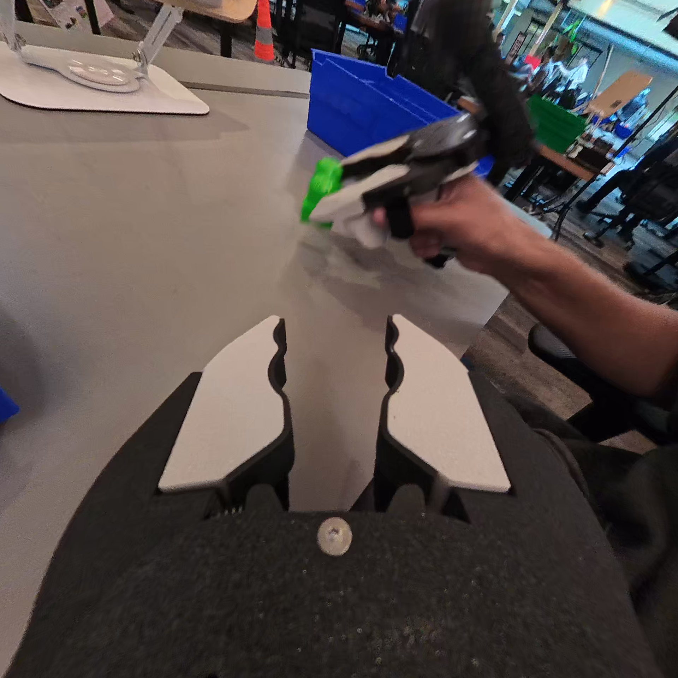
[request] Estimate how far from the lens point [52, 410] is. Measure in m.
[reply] 0.150
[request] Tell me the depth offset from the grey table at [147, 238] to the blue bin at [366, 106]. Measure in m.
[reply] 0.174
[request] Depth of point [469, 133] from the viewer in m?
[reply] 0.210
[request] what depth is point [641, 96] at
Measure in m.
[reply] 3.818
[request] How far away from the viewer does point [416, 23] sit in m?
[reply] 2.449
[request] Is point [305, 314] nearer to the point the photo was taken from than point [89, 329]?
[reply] no
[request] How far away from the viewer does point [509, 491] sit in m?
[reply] 0.060
